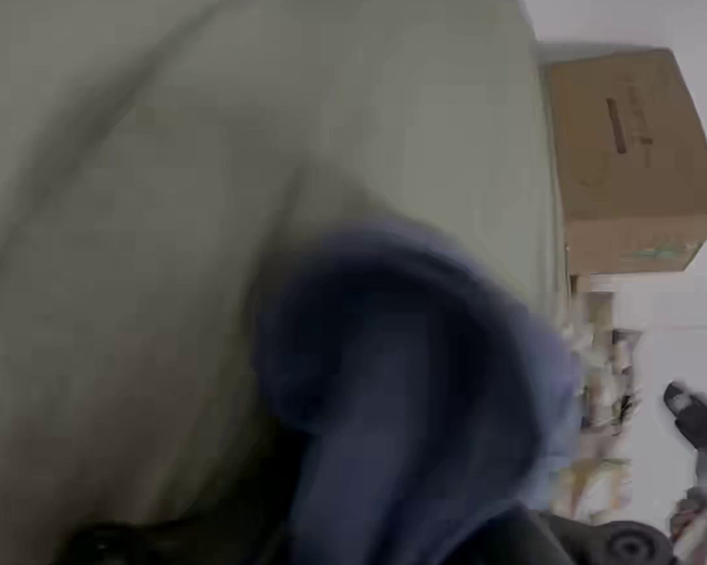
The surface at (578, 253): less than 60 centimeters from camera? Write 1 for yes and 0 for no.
0

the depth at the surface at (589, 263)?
113.2 centimeters

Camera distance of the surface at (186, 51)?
7.3 centimeters

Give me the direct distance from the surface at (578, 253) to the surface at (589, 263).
11.8 centimeters

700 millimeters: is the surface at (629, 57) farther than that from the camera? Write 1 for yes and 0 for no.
1

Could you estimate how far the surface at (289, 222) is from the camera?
10.6 centimeters

